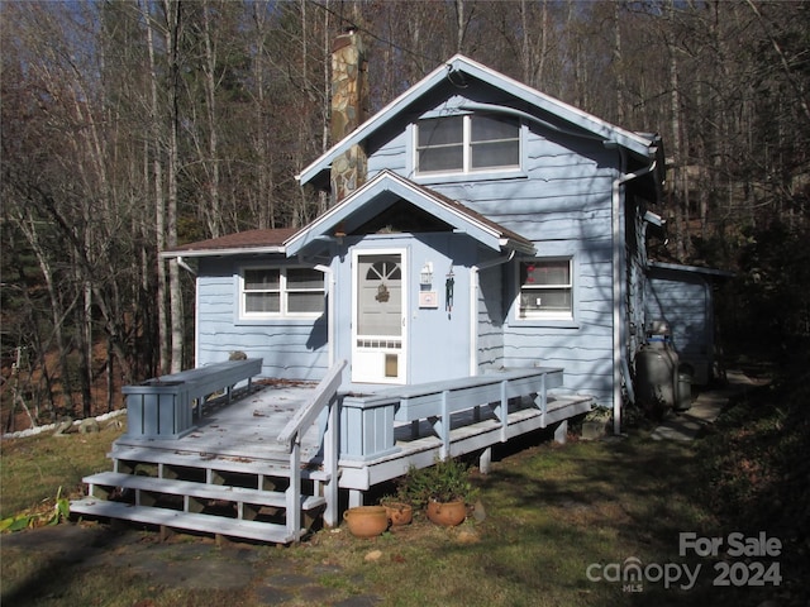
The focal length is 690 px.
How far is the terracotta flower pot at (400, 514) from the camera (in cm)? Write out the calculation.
Endpoints: (385, 511), (413, 511)
True size ≈ 25.7 cm
Size in the image = 413 - 385 = 28 px
Depth = focal length · true size / size in the image = 690 · 25.7 / 28 = 633.3 cm
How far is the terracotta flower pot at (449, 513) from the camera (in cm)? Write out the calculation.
Endpoints: (426, 512), (467, 512)
True size ≈ 38.0 cm
Size in the image = 467 - 426 = 41 px
Depth = focal length · true size / size in the image = 690 · 38.0 / 41 = 639.5 cm
